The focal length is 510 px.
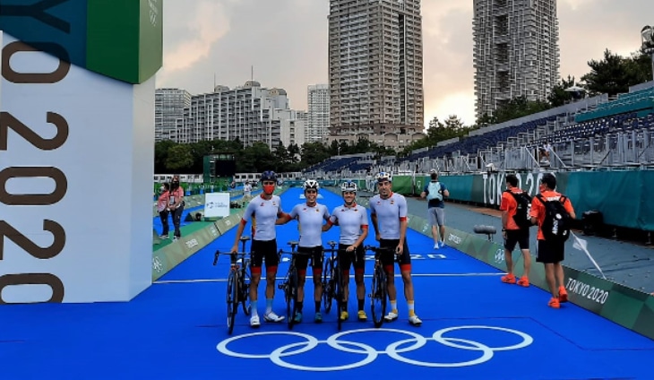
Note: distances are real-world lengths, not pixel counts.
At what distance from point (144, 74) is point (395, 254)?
5.43m

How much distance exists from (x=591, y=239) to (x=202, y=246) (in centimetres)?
1125

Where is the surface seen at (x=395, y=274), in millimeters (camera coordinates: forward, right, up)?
(10703, 1442, -1781)

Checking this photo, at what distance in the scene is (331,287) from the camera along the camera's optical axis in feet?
24.7

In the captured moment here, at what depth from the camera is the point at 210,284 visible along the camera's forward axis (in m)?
9.97

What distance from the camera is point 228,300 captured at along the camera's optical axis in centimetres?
660

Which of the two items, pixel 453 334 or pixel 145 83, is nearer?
pixel 453 334

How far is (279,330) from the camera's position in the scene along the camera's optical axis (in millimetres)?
6734

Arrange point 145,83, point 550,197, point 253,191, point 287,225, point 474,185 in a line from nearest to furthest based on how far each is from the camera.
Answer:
point 550,197, point 145,83, point 287,225, point 474,185, point 253,191

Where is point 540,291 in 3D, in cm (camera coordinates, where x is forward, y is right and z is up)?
(890, 374, -178)

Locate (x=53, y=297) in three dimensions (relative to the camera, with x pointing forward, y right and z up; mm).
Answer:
(8414, -4526, -1770)

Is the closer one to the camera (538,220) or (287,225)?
(538,220)

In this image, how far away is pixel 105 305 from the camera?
27.1 feet

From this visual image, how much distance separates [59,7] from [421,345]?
787 cm

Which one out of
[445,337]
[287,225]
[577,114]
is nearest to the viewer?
[445,337]

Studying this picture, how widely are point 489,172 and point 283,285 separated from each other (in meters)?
20.3

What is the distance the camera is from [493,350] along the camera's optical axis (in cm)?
573

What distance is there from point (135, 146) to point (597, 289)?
25.2ft

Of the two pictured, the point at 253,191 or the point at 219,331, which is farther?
the point at 253,191

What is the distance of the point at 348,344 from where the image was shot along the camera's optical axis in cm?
602

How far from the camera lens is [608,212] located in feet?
46.4

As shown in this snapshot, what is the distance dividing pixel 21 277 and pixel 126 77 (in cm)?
372

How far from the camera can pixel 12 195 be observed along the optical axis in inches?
330
